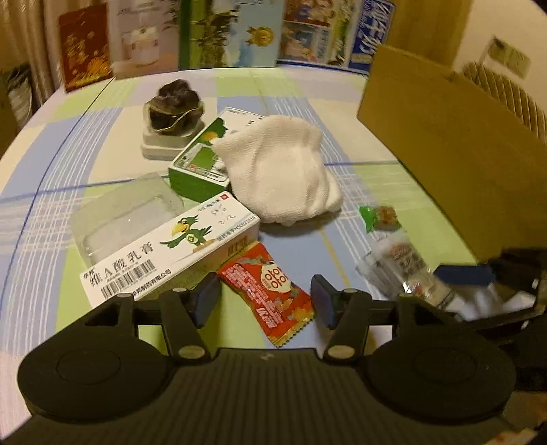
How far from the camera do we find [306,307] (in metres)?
0.15

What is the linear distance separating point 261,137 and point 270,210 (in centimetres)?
5.3

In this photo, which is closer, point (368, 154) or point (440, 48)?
point (368, 154)

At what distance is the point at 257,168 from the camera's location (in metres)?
0.18

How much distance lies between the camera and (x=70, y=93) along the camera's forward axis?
1.123 feet

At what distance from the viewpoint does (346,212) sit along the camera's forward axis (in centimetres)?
22.6

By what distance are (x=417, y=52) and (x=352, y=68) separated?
352mm

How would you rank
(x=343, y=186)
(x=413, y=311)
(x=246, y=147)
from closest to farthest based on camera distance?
1. (x=413, y=311)
2. (x=246, y=147)
3. (x=343, y=186)

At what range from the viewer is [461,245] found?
0.21 metres

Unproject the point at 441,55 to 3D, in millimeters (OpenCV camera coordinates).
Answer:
(634, -588, 624)

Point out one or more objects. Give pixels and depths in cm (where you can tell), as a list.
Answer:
- clear plastic tray (127, 212)
- parrot-printed white carton (171, 250): 15.0 cm
- red snack packet (268, 293): 15.4 cm

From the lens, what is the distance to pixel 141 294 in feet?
0.41

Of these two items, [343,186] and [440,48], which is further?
[440,48]

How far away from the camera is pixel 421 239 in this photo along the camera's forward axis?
21.5 cm

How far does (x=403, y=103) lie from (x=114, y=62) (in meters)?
0.49

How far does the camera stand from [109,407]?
34 millimetres

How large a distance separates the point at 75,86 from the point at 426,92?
22.88 inches

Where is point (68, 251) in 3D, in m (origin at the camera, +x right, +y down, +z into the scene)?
(-0.163, 0.028, 0.161)
